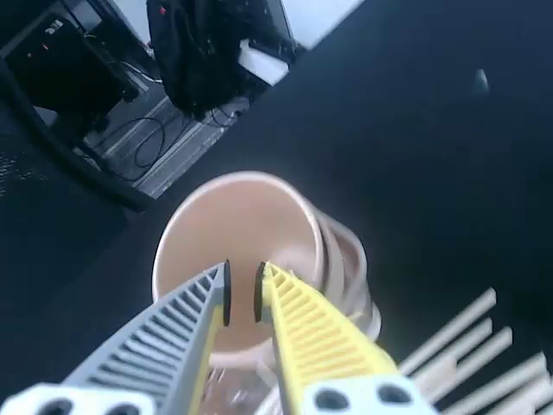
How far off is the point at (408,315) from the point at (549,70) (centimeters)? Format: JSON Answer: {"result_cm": 25.6}
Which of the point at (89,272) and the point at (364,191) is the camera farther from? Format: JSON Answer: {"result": "point at (89,272)"}
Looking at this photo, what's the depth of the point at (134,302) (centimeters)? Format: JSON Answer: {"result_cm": 41.5}
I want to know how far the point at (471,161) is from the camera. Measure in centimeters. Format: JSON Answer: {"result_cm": 34.7}
